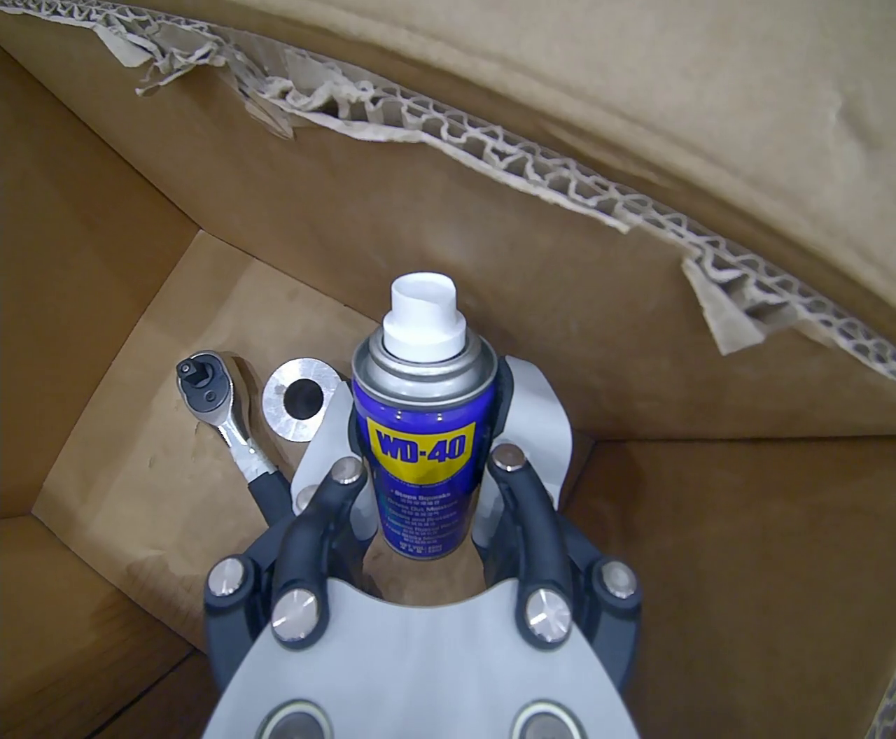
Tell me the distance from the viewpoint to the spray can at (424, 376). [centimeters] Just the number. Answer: 8.4
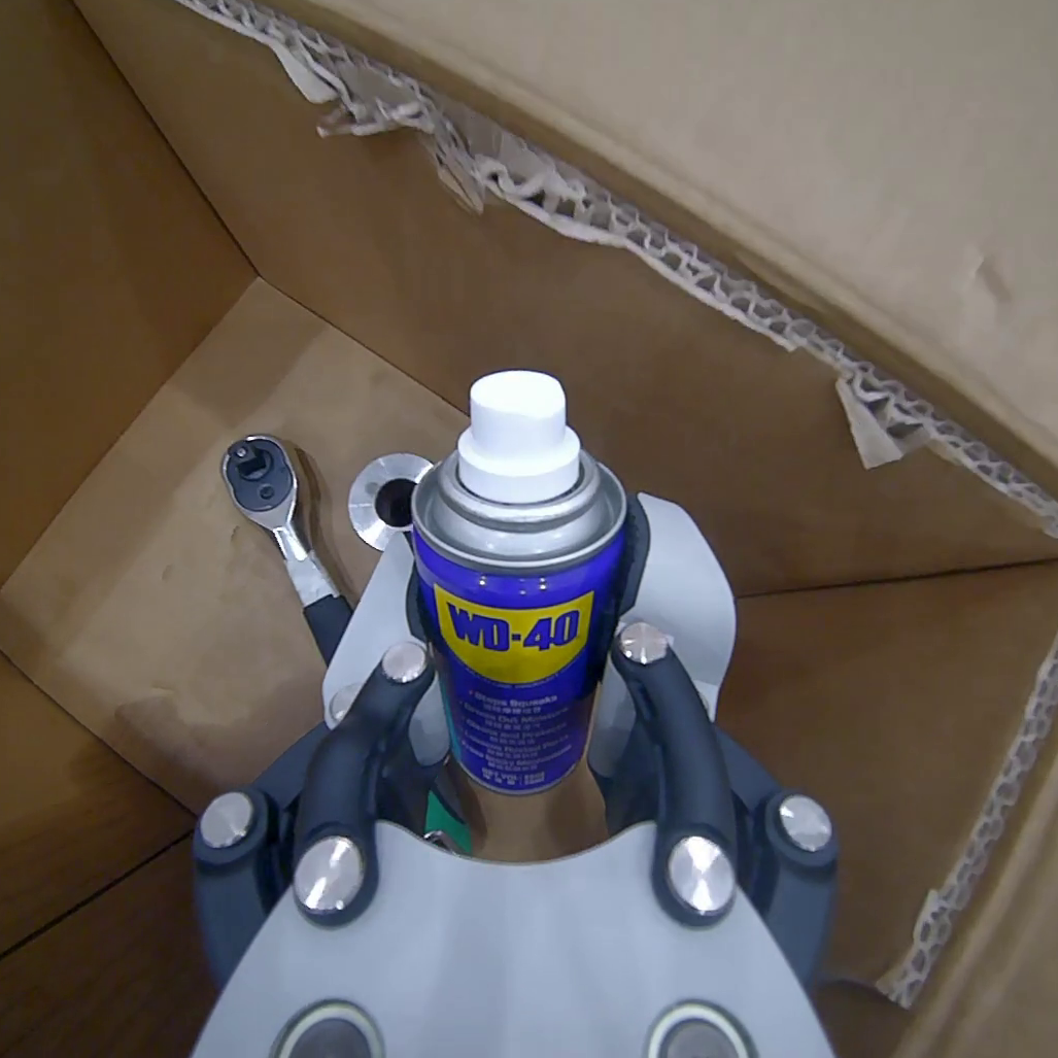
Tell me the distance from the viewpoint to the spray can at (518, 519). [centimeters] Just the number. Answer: 8.3
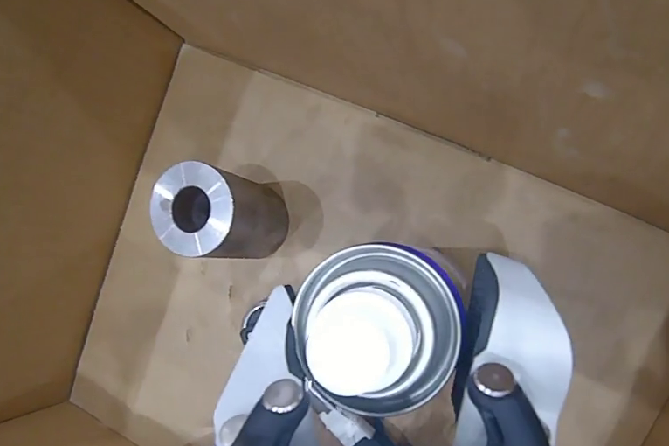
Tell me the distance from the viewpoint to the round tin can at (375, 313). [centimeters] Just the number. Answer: 9.7
